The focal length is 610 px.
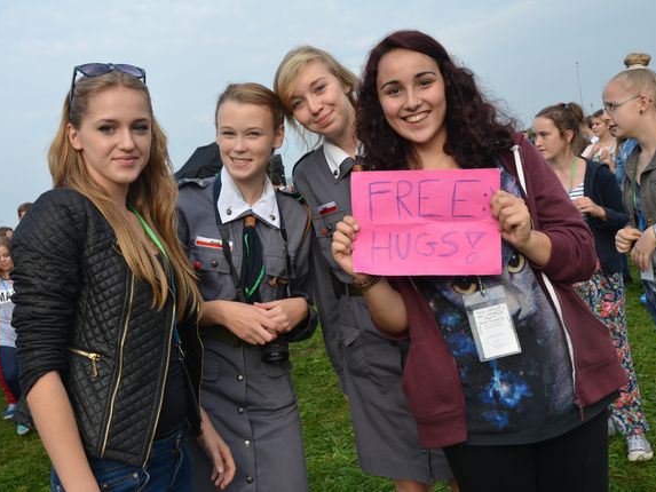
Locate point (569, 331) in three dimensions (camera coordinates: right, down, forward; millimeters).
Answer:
(682, 241, 1735)

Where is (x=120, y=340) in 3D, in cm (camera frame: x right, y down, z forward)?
(-55, 25, 161)

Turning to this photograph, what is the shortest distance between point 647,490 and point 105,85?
11.4 feet

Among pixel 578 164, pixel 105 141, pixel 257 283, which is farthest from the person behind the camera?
pixel 578 164

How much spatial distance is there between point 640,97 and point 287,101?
1.93 m

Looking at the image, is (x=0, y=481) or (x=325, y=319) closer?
(x=325, y=319)

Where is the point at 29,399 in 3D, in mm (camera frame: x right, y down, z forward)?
(-750, 387, 1507)

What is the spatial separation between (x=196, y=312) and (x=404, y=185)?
0.83m

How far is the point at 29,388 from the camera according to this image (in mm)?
1506

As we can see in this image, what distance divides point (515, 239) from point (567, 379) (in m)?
0.42

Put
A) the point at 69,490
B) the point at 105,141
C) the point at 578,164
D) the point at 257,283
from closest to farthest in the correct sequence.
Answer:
the point at 69,490
the point at 105,141
the point at 257,283
the point at 578,164

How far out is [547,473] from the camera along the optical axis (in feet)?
5.79

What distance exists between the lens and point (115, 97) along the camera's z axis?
179cm

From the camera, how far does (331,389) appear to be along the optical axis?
20.4 ft

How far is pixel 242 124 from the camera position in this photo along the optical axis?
237 centimetres

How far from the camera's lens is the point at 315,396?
605cm

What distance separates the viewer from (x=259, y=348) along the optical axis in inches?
92.1

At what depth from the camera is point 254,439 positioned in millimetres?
2329

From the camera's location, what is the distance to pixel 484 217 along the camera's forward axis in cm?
174

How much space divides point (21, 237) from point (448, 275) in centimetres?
116

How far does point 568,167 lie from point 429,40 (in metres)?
2.79

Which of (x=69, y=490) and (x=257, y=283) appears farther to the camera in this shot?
(x=257, y=283)

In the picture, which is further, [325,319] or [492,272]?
[325,319]
